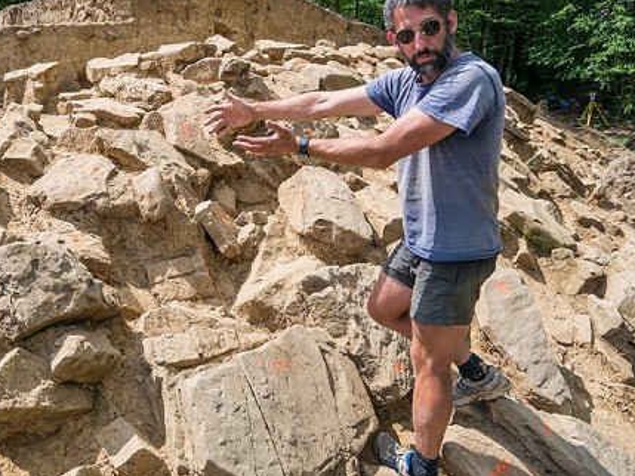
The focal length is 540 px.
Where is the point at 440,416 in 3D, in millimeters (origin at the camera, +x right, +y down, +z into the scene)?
(495, 745, 2467)

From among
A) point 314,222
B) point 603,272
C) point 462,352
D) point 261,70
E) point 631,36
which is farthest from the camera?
point 631,36

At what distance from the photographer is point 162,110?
13.4 feet

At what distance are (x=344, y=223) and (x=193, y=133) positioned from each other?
1.32 metres

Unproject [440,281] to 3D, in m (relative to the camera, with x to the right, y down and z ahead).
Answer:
(0.47, 0.16, 2.29)

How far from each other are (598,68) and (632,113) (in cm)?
357

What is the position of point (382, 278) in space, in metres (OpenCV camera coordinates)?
(0.28, 0.18, 2.65)

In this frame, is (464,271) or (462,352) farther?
(462,352)

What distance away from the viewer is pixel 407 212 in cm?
237

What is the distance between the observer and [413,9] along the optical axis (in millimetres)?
2160

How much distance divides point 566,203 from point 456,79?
15.3 feet

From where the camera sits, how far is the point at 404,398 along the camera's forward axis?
9.54 ft

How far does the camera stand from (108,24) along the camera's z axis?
21.3 feet

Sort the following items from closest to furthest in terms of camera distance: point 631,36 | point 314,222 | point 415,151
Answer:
point 415,151 < point 314,222 < point 631,36

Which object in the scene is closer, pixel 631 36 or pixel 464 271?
pixel 464 271

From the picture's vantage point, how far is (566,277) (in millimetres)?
4595

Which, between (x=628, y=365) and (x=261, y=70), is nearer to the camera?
(x=628, y=365)

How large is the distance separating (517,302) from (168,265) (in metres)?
2.22

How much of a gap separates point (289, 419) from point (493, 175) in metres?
1.37

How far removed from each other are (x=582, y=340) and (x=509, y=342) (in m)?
0.79

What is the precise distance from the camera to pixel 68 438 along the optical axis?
7.65 feet

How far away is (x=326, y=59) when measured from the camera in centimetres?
683

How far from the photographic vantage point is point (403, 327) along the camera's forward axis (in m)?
2.65
